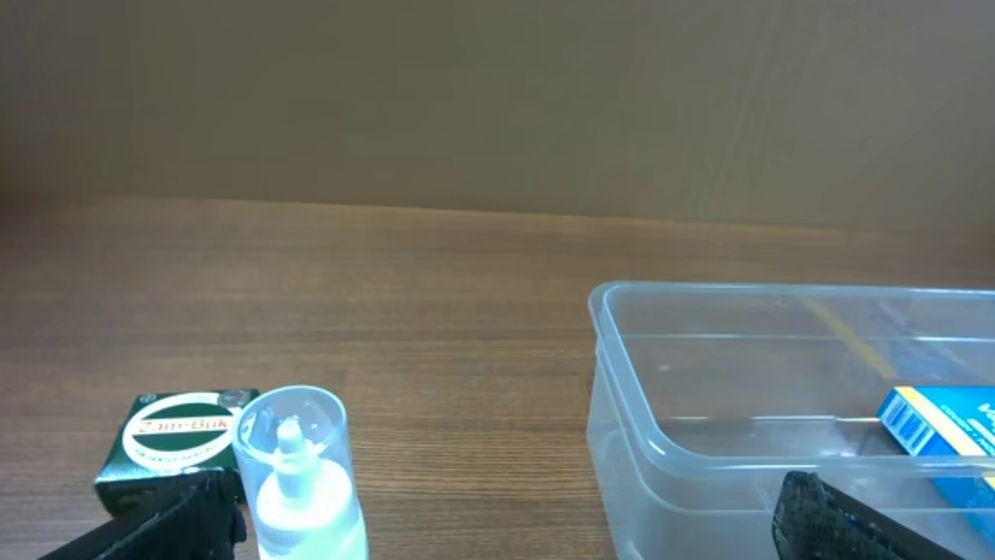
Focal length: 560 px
The remaining forward travel before the fingers are even with the green Zam-Buk box at pixel <173, 440> is 15 cm.
To line up with the green Zam-Buk box at pixel <173, 440>, the gripper must shift left.
